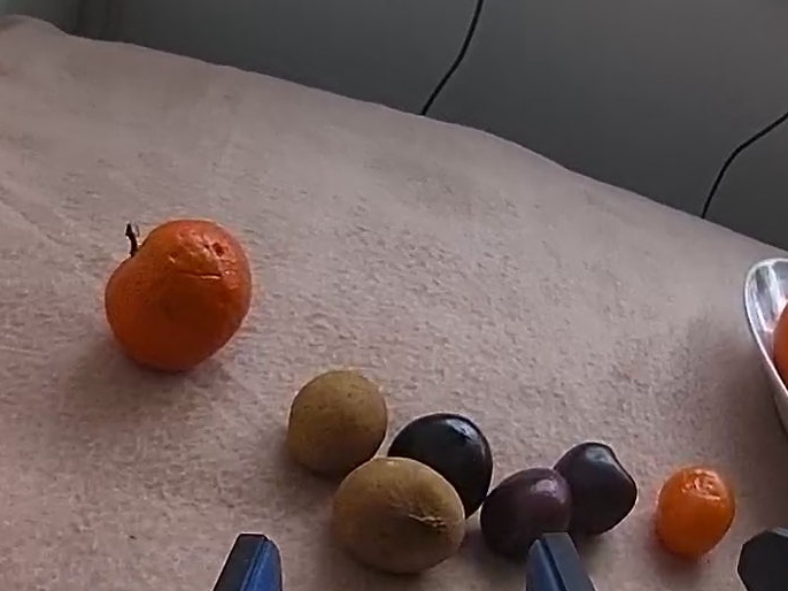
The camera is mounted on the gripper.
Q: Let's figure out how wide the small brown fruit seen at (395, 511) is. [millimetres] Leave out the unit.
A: 30
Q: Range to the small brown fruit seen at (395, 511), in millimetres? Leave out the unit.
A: 152
